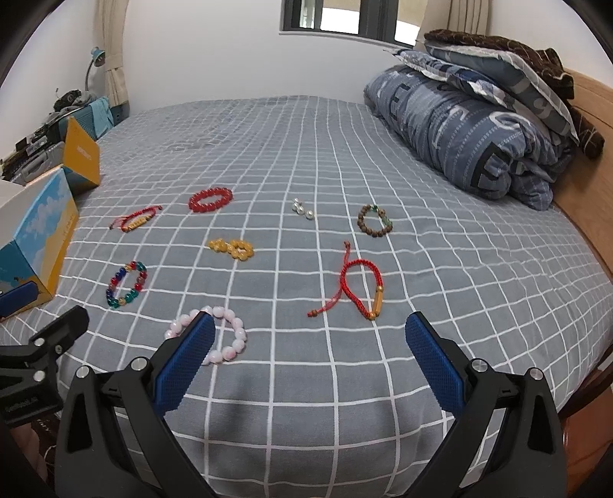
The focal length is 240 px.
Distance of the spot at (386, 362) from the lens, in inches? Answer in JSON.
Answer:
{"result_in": 7.3}
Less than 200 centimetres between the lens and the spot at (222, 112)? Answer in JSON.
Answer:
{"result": true}
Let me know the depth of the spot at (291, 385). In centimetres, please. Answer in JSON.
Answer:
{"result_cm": 16.4}
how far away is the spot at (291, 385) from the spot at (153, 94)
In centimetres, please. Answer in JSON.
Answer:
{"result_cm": 157.7}
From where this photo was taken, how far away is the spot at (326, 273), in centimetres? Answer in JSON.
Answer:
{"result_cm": 26.7}
